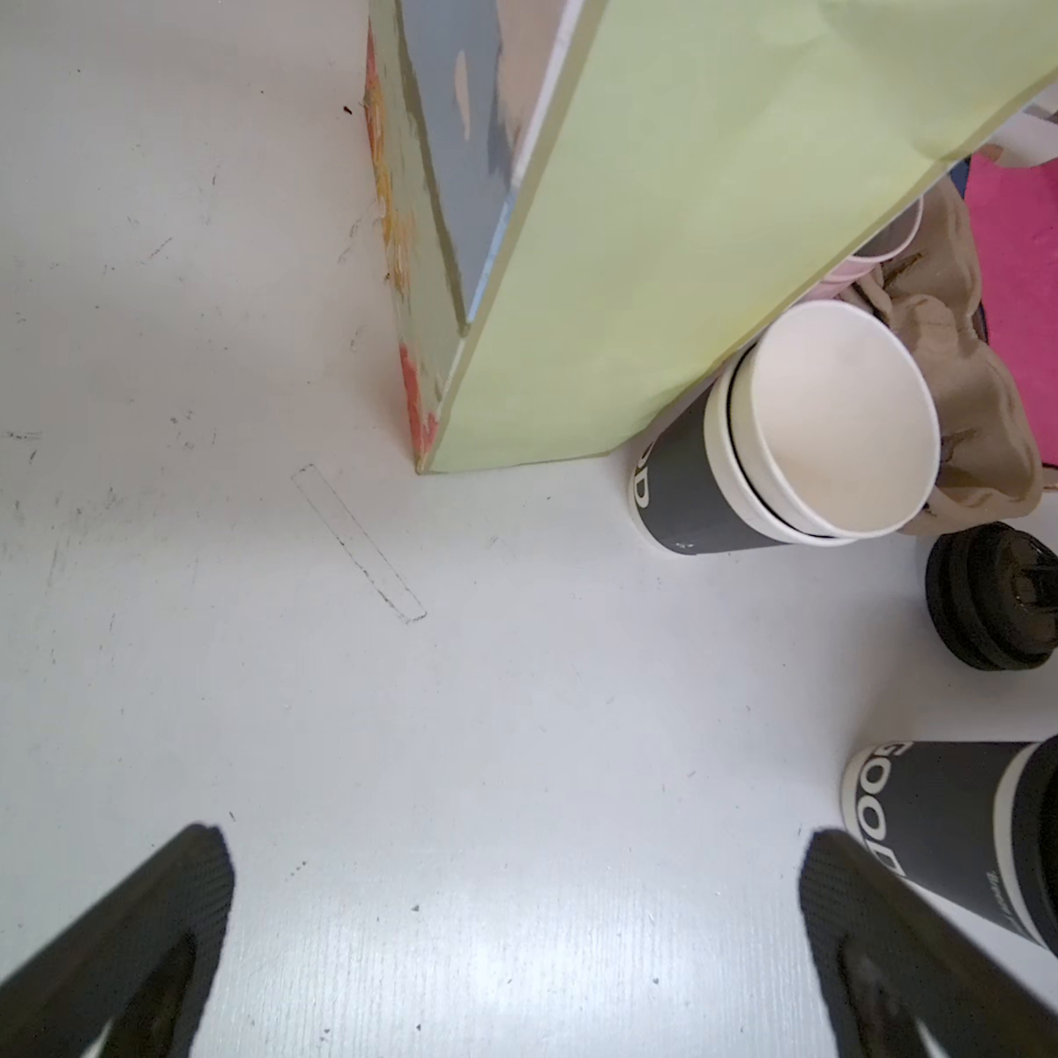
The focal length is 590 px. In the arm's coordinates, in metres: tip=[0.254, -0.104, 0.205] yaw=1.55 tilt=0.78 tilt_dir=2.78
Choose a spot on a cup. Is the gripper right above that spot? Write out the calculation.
Cup: pixel (834, 413)
Spot straight below the gripper: (389, 752)
Gap right in the image ≈ 0.151 m
Gap up in the image ≈ 0.123 m
Image right, in the arm's axes = (cos(yaw), sin(yaw)) = (cos(1.55), sin(1.55)) = (0.021, 1.000)
Image up, in the arm's axes = (-sin(yaw), cos(yaw)) = (-1.000, 0.021)
Move = gap right × image right + gap up × image up = 0.151 × (0.021, 1.000) + 0.123 × (-1.000, 0.021) = (-0.120, 0.154) m
New position = tip + move = (0.254, -0.104) + (-0.120, 0.154) = (0.134, 0.050) m
Distance to move = √((-0.120)² + 0.154²) = 0.195 m
Lined up (within 0.02 m)? 0.195 ≥ 0.02, so no
